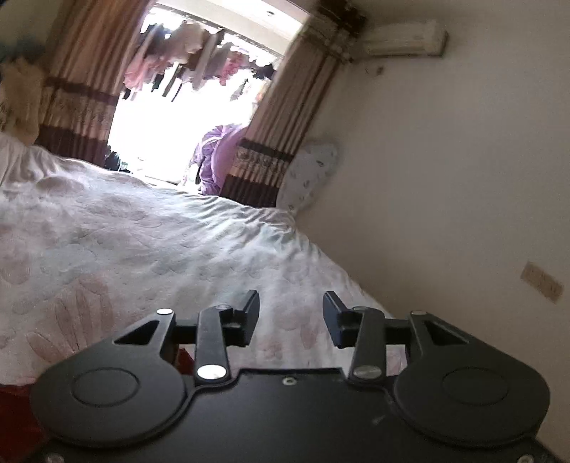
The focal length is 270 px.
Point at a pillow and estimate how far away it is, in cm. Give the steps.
Pixel: (309, 174)
Endpoints: (290, 164), (322, 186)
Span in pixels = √((322 − 290)² + (186 − 164)²) = 39 px
Actual span ≈ 32.0 cm
Depth = focal length × actual span / span in pixels = 270 × 32.0 / 39 = 221.5 cm
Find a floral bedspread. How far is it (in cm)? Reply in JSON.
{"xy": [142, 242], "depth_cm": 76.9}
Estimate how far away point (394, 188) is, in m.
1.636
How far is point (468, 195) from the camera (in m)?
1.241
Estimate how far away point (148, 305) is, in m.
0.554
